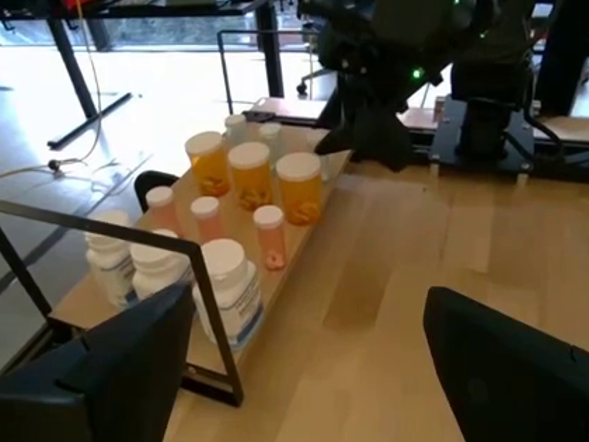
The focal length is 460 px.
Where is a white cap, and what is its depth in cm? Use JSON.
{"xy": [247, 155], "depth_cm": 48.6}
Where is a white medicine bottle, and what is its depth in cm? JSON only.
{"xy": [107, 250], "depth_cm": 38.2}
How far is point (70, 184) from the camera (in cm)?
237.3
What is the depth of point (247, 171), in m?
0.48
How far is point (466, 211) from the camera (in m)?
0.54
